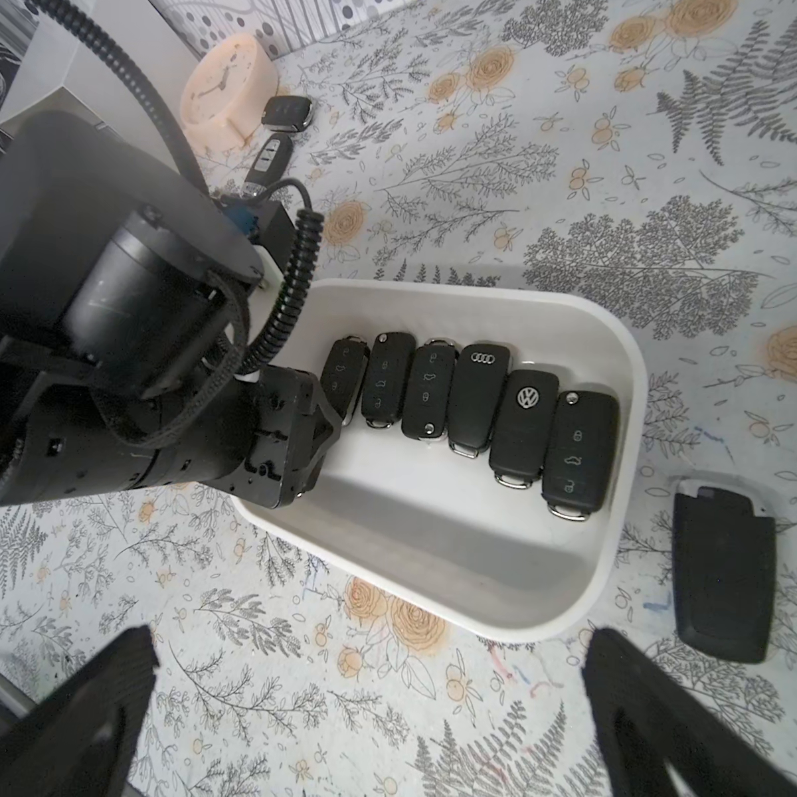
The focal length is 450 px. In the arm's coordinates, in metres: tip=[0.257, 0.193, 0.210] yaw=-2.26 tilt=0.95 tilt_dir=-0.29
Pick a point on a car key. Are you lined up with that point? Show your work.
Car key: pixel (576, 466)
Going straight down, the gripper lands at: (508, 623)
Gap right in the picture ≈ 0.036 m
Gap up in the picture ≈ 0.073 m
Picture right, in the arm's axes = (cos(yaw), sin(yaw)) = (cos(-2.26), sin(-2.26)) = (-0.636, -0.772)
Picture up, in the arm's axes = (-sin(yaw), cos(yaw)) = (0.772, -0.636)
Move = gap right × picture right + gap up × picture up = 0.036 × (-0.636, -0.772) + 0.073 × (0.772, -0.636) = (0.033, -0.074) m
Target = tip + move = (0.257, 0.193) + (0.033, -0.074) = (0.290, 0.119) m
Length of the move = √(0.033² + (-0.074)²) = 0.081 m
Lined up (within 0.02 m)? 0.081 ≥ 0.02, so no
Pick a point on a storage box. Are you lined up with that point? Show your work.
Storage box: pixel (407, 513)
Going straight down, the gripper lands at: (508, 623)
Gap right in the picture ≈ -0.074 m
Gap up in the picture ≈ 0.058 m
Picture right, in the arm's axes = (cos(yaw), sin(yaw)) = (cos(-2.26), sin(-2.26)) = (-0.636, -0.772)
Picture up, in the arm's axes = (-sin(yaw), cos(yaw)) = (0.772, -0.636)
Move = gap right × picture right + gap up × picture up = -0.074 × (-0.636, -0.772) + 0.058 × (0.772, -0.636) = (0.092, 0.020) m
Target = tip + move = (0.257, 0.193) + (0.092, 0.020) = (0.349, 0.213) m
Length of the move = √(0.092² + 0.020²) = 0.094 m
Lined up (within 0.02 m)? 0.094 ≥ 0.02, so no
